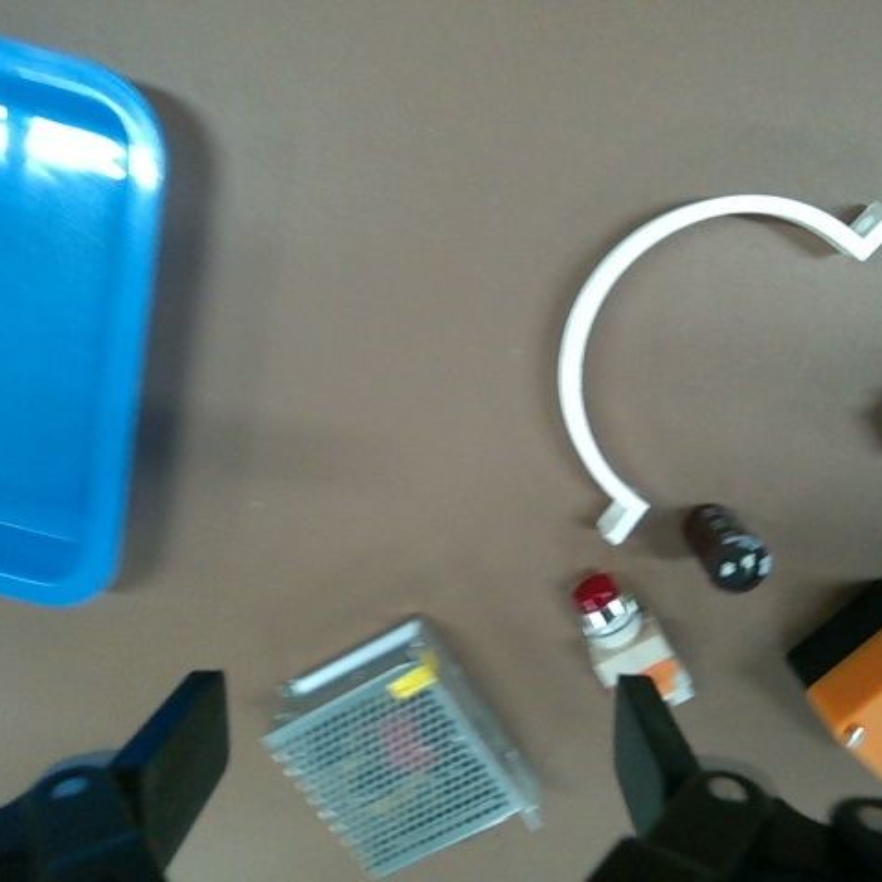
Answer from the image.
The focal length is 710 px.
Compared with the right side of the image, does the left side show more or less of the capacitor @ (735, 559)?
less
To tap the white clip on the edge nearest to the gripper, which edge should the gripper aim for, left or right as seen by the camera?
left
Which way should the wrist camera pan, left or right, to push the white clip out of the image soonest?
left
